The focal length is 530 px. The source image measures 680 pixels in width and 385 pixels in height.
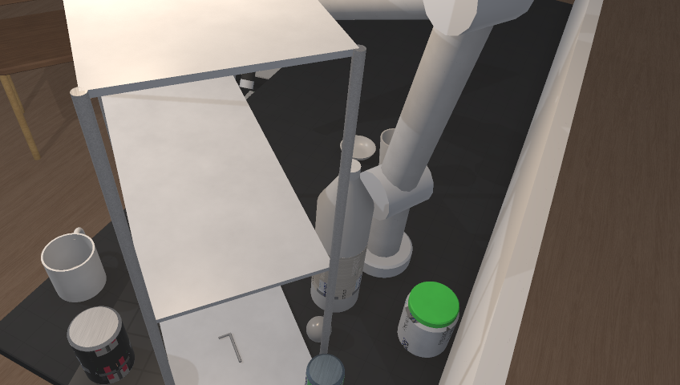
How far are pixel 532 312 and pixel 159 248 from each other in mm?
1678

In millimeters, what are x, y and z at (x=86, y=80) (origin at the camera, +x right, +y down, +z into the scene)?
(-179, -79, 374)

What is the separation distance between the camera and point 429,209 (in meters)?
1.146

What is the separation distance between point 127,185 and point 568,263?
192.4 cm

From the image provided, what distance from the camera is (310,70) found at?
150.3cm

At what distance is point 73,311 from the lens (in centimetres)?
90.2

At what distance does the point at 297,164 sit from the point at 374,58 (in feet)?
1.751

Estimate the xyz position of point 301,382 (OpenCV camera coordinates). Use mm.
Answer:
(-60, 301, 838)

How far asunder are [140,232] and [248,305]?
32.6 cm

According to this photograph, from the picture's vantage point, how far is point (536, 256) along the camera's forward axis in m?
0.442

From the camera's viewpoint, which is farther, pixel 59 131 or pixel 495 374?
pixel 59 131

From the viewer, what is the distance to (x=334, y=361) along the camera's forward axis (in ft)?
2.398

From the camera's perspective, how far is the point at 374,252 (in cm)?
99.4

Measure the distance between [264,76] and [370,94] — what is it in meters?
0.647

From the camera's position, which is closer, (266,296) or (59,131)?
(266,296)

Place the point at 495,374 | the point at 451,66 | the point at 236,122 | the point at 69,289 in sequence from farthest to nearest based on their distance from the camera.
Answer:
the point at 69,289 > the point at 236,122 > the point at 451,66 > the point at 495,374

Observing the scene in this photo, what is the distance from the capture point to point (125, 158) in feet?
2.450

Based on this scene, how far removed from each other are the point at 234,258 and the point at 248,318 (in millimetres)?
309

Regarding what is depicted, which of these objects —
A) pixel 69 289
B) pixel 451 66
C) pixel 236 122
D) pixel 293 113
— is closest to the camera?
pixel 451 66

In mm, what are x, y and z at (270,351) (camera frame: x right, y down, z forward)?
(-114, 262, 871)

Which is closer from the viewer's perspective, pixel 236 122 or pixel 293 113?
pixel 236 122

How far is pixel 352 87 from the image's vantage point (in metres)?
0.458

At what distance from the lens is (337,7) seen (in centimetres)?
73.4
